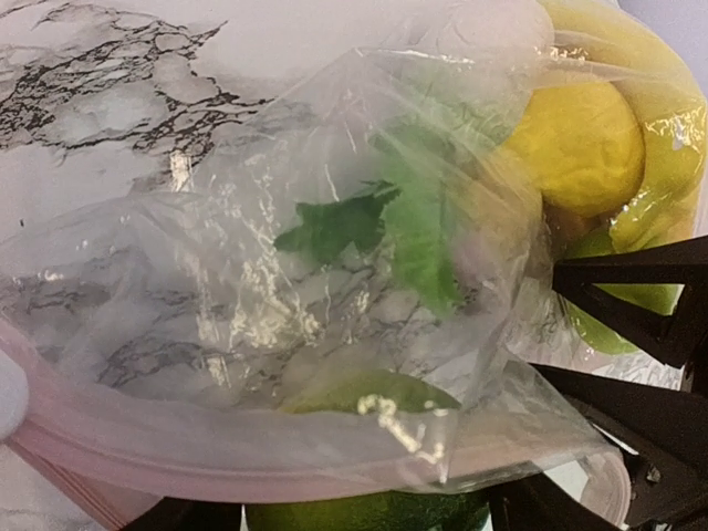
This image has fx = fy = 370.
If this photo were cut into a left photo and a right photo, which one, left or right, would the banana mostly fit into?
(A) left (B) right
Answer: (B)
If I pad the canvas so the banana ends up centred, which side needs the extra padding, right or left?
(A) left (B) right
Answer: (B)
Moving the lemon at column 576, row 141 away from the photo's centre by pushing: which side is the pusher on, left or right?
(A) right (B) left
Answer: (B)
